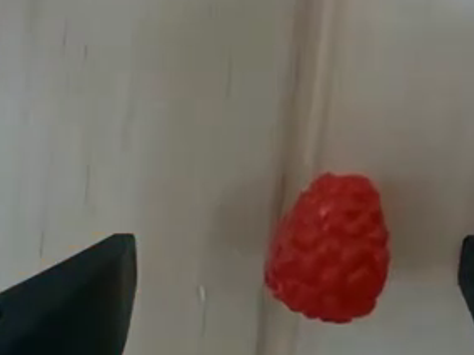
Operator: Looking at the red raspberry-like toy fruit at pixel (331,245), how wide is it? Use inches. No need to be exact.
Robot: 1 in
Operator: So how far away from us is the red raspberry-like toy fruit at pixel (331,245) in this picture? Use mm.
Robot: 97 mm
